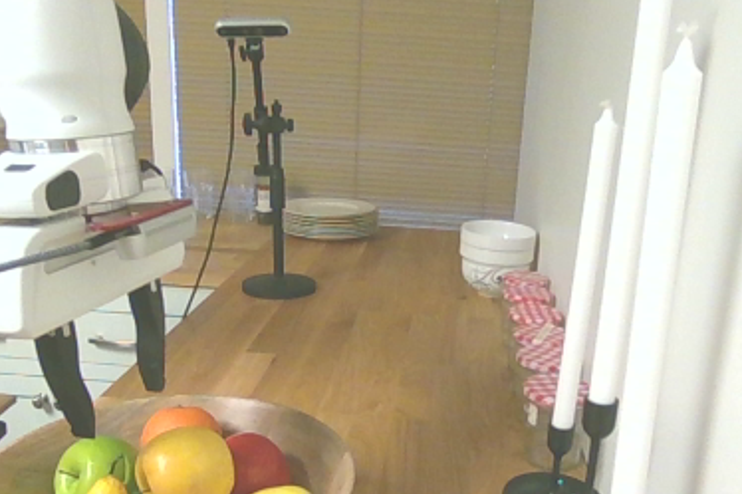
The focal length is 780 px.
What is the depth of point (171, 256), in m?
0.659
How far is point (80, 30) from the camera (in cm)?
51.2
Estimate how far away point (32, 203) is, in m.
0.492
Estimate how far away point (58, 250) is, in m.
0.538
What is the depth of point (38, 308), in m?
0.520
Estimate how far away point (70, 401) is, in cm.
57.8
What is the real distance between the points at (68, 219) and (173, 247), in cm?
13.7
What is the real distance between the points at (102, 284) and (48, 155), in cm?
10.1
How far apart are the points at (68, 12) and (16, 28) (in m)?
0.034
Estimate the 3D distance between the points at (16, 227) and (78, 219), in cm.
4.5
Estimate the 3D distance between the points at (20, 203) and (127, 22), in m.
0.225
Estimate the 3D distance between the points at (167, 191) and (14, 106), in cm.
14.5
